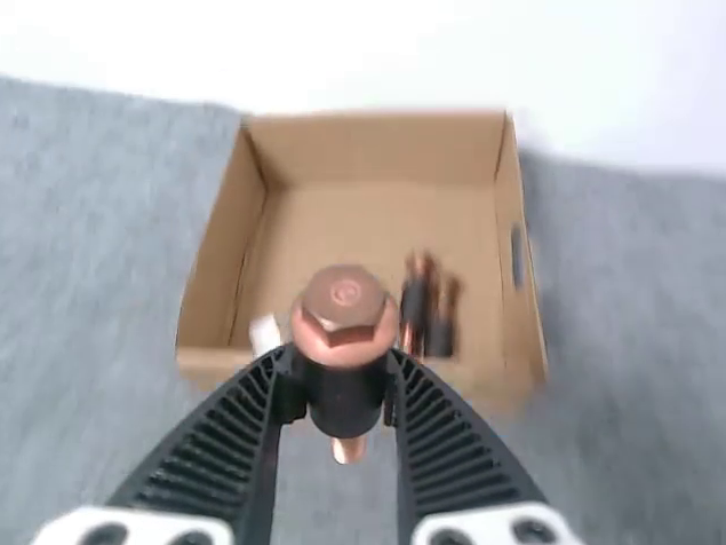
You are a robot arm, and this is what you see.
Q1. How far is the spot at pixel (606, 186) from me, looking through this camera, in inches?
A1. 16.0 inches

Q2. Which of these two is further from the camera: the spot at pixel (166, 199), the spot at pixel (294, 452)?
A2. the spot at pixel (166, 199)

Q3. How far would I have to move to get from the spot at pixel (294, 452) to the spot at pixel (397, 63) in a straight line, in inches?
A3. 11.3 inches

